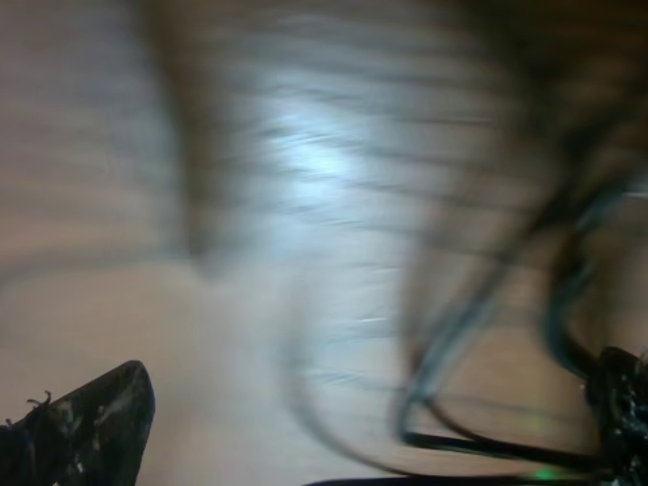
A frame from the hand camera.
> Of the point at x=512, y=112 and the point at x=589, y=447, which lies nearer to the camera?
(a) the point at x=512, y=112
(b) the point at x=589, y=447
a
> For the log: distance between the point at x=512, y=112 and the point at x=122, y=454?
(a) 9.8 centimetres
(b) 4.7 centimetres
a
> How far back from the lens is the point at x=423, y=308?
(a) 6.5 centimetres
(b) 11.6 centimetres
b
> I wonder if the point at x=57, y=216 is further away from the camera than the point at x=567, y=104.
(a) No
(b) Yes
b
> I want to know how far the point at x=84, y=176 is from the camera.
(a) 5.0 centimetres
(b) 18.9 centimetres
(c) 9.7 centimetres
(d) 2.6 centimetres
c
